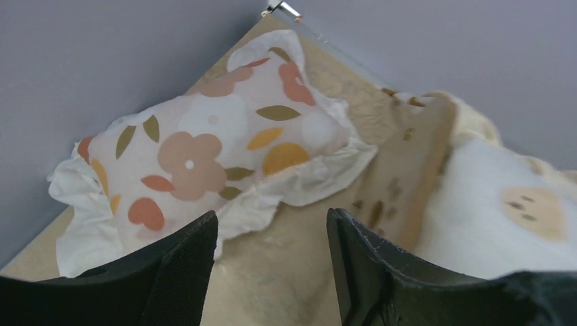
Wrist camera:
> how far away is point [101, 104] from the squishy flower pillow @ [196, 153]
roughly 0.119 m
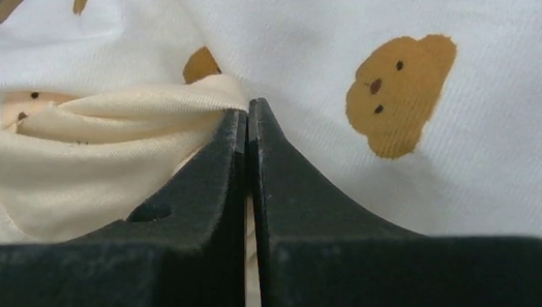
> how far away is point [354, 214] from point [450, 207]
roughly 0.072 m
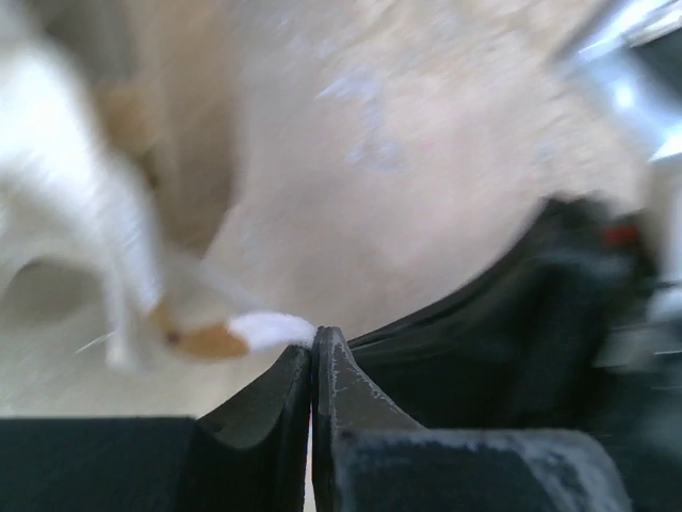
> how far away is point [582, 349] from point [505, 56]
roughly 0.221 m
